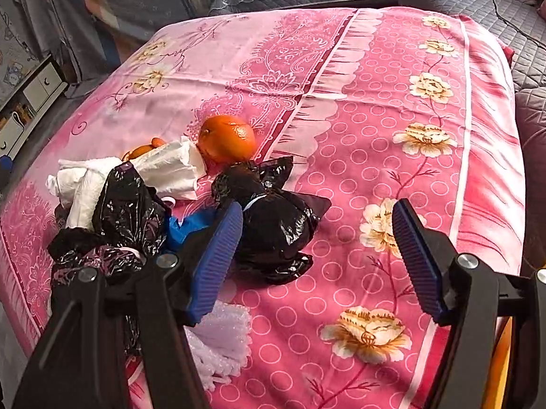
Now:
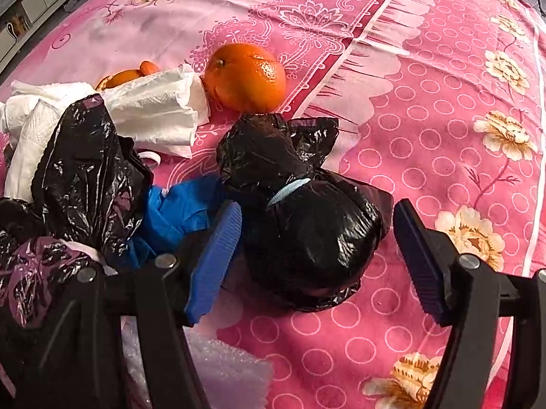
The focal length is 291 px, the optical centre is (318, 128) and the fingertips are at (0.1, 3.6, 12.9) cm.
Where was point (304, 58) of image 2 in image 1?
[267, 118]
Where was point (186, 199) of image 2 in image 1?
[195, 224]
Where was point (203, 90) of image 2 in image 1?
[199, 153]
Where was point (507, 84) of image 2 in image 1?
[429, 99]
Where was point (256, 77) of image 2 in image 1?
[232, 137]
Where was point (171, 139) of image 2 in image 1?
[181, 188]
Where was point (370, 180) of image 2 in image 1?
[316, 192]
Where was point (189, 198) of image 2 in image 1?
[197, 223]
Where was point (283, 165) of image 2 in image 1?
[251, 190]
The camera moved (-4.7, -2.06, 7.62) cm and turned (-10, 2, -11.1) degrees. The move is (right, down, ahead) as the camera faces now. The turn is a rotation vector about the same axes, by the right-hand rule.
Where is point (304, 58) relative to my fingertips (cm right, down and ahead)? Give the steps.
Same point in image 1: (267, 118)
Lens distortion: small
Corrected for the turn = (267, 118) rotated by (10, -2, 11.1) degrees = (263, 55)
Parallax in x = 263 − 304 = -41 px
Pixels from centre = 263 − 318 = -55 px
Depth = (focal length × move right − pixels from centre × move ahead) / parallax = (291 × (-4.7) − (-55) × 7.62) / (-41) = (-1367.7 − (-419.1)) / (-41) = -948.6 / (-41) = 23.1 cm
Right of the camera = (x − centre x) × depth / focal length = (304 − 318) × 23.1 / 291 = -1.1 cm
Down from the camera = (y − centre y) × depth / focal length = (58 − 128) × 23.1 / 291 = -5.6 cm
From the fingertips = (right, down, depth) − fingertips = (-1.1, -5.6, 23.1) − (0.1, 3.6, 12.9) = (-1.2, -9.2, 10.2) cm
Between the fingers? no
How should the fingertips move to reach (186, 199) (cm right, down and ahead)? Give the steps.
Same point in image 1: (195, 224)
Lens distortion: large, but it mostly cancels out here
Corrected for the turn = (195, 224) rotated by (10, -2, 11.1) degrees = (176, 146)
Parallax in y = 146 − 199 = -53 px
Pixels from centre = 146 − 128 = 18 px
Depth = (focal length × move down − pixels from centre × move ahead) / parallax = (291 × (-2.06) − 18 × 7.62) / (-53) = (-599.46 − 137.16) / (-53) = -736.62 / (-53) = 13.9 cm
Right of the camera ≈ -7.0 cm
Down from the camera ≈ 3.8 cm
From the fingertips = (right, down, depth) − fingertips = (-7.0, 3.8, 13.9) − (0.1, 3.6, 12.9) = (-7.1, 0.2, 1.0) cm
Between the fingers? no
